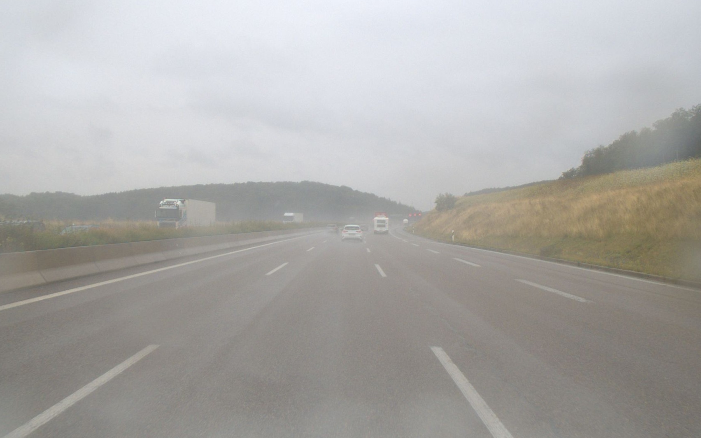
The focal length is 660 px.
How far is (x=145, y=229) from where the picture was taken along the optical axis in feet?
86.3

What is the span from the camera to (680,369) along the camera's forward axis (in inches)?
286

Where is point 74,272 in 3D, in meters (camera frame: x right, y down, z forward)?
(-7.36, 1.36, 17.83)

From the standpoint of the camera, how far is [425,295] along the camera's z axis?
47.3 ft

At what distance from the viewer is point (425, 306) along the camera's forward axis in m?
12.8

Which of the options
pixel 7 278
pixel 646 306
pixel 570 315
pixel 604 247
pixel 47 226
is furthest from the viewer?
pixel 604 247

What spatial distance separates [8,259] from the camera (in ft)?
47.5

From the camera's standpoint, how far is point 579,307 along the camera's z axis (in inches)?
502

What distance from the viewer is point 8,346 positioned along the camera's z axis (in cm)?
853

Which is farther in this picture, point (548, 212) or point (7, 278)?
point (548, 212)

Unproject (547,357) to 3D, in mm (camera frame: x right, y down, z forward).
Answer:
(2344, 1572, 7883)

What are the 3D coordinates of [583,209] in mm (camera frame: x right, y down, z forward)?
(15641, -628, 44447)

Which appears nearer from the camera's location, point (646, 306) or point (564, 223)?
point (646, 306)

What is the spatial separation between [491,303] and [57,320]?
26.2ft

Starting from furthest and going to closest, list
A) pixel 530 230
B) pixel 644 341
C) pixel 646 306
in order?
pixel 530 230, pixel 646 306, pixel 644 341

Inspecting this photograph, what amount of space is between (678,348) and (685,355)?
1.70 feet

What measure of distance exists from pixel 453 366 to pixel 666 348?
10.4ft

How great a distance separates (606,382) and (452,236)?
51.4 meters

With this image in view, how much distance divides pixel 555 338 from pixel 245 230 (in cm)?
4076

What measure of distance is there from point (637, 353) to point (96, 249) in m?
15.8

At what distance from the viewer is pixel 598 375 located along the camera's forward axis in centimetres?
697

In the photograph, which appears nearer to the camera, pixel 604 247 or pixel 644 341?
pixel 644 341

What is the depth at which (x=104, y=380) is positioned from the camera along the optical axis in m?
6.78
